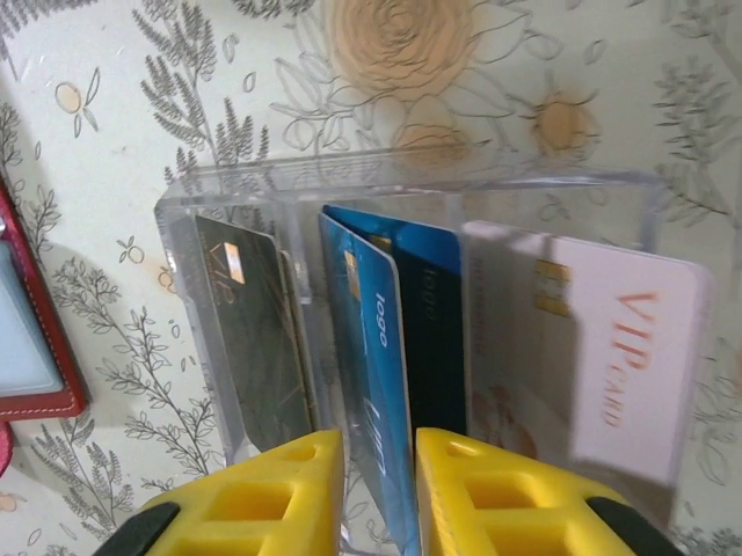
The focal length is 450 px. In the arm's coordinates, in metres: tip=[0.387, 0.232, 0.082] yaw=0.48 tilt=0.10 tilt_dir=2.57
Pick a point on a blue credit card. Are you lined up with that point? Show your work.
Blue credit card: pixel (379, 346)
Spot straight below the gripper: (385, 313)
Error right in the image: about 0.000 m
Error up in the image: about 0.019 m, ignoring height (the point only appears below the landing spot because of the viewpoint)
Image right, in the arm's axes = (cos(yaw), sin(yaw)) = (cos(0.48), sin(0.48)) = (0.887, 0.462)
Image up, in the arm's axes = (-sin(yaw), cos(yaw)) = (-0.462, 0.887)
Move = error right * image right + error up * image up = 0.000 * (0.887, 0.462) + 0.019 * (-0.462, 0.887) = (-0.009, 0.017) m
New position = tip + move = (0.387, 0.232) + (-0.009, 0.017) = (0.378, 0.249) m
Length of the move = sqrt((-0.009)^2 + 0.017^2) = 0.019 m
Lined up (within 0.02 m)? 0.019 < 0.02, so yes
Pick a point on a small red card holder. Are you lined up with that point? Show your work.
Small red card holder: pixel (67, 402)
Spot straight below the gripper: (385, 313)
Error right in the image: about -0.124 m
Error up in the image: about -0.038 m
Image right, in the arm's axes = (cos(yaw), sin(yaw)) = (cos(0.48), sin(0.48)) = (0.887, 0.462)
Image up, in the arm's axes = (-sin(yaw), cos(yaw)) = (-0.462, 0.887)
Move = error right * image right + error up * image up = -0.124 * (0.887, 0.462) + (-0.038) * (-0.462, 0.887) = (-0.092, -0.091) m
New position = tip + move = (0.387, 0.232) + (-0.092, -0.091) = (0.295, 0.141) m
Length of the move = sqrt((-0.092)^2 + (-0.091)^2) = 0.129 m
Lined up (within 0.02 m)? 0.129 >= 0.02, so no
